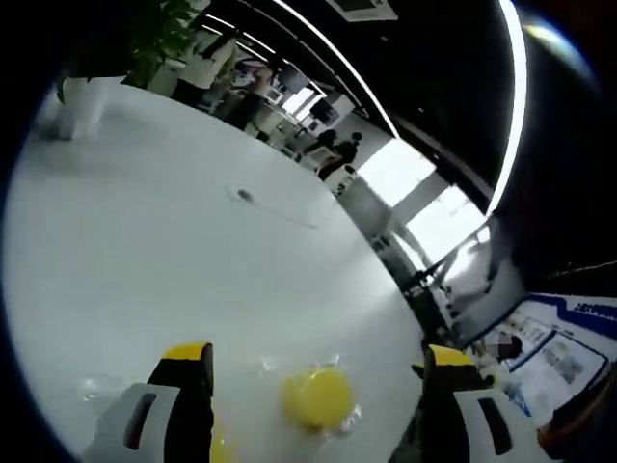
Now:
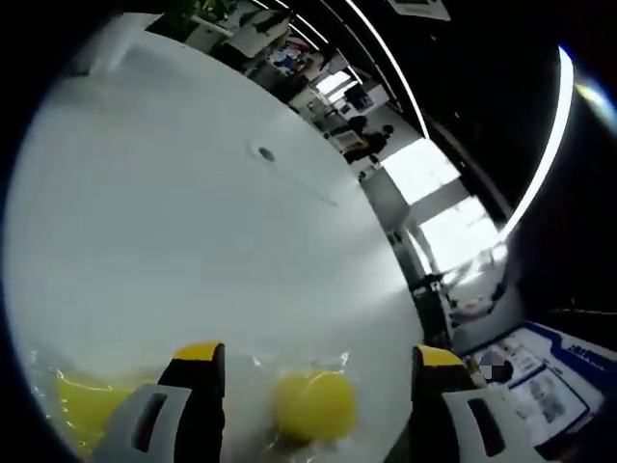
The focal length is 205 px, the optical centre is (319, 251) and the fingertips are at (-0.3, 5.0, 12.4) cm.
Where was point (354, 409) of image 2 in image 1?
[353, 398]
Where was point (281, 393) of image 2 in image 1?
[285, 389]
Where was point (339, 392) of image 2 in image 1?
[337, 384]
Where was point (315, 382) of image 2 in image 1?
[314, 378]
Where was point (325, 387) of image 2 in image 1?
[323, 381]
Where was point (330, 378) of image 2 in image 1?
[327, 374]
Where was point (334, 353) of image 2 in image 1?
[331, 355]
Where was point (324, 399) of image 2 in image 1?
[323, 390]
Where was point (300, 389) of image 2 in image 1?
[301, 385]
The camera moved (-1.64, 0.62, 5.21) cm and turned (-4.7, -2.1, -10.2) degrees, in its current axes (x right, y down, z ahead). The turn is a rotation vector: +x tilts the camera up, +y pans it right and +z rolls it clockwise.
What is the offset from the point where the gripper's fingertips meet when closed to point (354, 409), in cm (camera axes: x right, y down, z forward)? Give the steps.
Same point in image 1: (353, 398)
Lens distortion: too large to triangulate
Depth ≈ 16.2 cm
Right of the camera ≈ 3.6 cm
Down from the camera ≈ 16.1 cm
Offset = (right, down, depth) - fingertips = (3.6, 16.1, 16.2) - (-0.3, 5.0, 12.4) = (3.9, 11.1, 3.8) cm
Between the fingers? no
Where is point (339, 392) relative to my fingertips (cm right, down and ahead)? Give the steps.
Same point in image 1: (337, 384)
Lens distortion: large, but it has little effect on this depth
Without the rotation = (337, 384) rotated by (4.7, 2.1, 10.2) degrees = (322, 363)
Disparity in y = 363 - 392 = -29 px
Pixels from centre = 363 - 251 = 112 px
Depth = (focal length × move down - pixels from centre × move ahead) / disparity = (205 × 0.62 - 112 × 5.21) / (-29) = (127.1 - 583.52) / (-29) = -456.42 / (-29) = 15.7 cm
Right of the camera ≈ 1.9 cm
Down from the camera ≈ 13.0 cm
Offset = (right, down, depth) - fingertips = (1.9, 13.0, 15.7) - (-0.3, 5.0, 12.4) = (2.2, 8.0, 3.3) cm
Between the fingers? no
